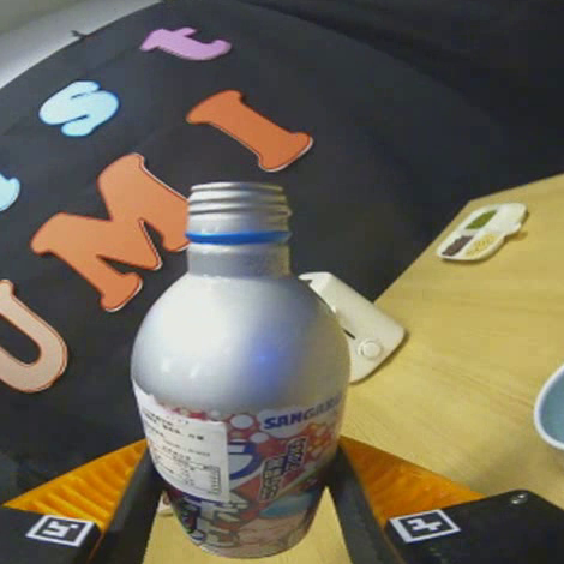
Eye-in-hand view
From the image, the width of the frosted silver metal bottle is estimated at 5.9 cm.
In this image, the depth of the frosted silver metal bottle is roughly 9.1 cm.
